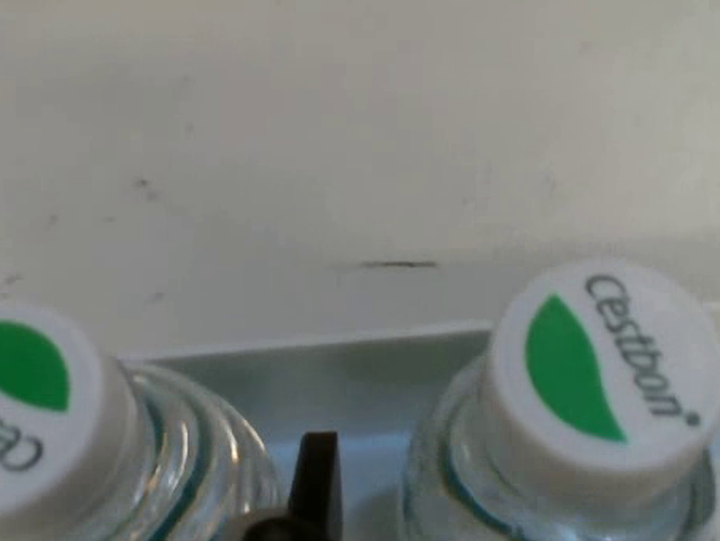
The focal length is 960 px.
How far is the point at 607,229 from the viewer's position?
35.4 centimetres

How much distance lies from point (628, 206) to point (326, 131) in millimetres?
120

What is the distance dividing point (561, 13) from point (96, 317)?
22.4 cm

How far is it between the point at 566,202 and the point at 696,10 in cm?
10.8

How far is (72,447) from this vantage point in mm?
128

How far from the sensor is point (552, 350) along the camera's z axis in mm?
129

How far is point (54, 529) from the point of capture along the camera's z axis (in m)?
0.135

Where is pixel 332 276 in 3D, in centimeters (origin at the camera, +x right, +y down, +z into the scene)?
(-1.0, 0.2, 35.4)

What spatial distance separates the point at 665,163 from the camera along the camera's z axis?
36.6 centimetres

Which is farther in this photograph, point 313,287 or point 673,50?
point 673,50

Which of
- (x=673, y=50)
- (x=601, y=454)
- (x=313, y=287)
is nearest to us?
(x=601, y=454)

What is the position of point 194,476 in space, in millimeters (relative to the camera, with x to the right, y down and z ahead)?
(-28, 35, 163)

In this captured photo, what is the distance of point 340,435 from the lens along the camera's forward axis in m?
0.320

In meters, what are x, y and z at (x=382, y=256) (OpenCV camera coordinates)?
(0.008, -0.005, 0.356)

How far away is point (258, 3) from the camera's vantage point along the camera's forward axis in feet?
1.365

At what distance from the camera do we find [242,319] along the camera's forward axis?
34.8 centimetres

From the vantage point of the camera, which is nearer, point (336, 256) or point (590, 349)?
point (590, 349)

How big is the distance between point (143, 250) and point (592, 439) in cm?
26.7

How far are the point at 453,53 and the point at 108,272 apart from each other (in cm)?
16.4

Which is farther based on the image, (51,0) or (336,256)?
(51,0)

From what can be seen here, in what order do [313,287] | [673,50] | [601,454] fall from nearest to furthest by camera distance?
[601,454]
[313,287]
[673,50]

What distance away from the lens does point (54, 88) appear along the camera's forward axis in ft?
1.321

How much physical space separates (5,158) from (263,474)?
0.802 ft
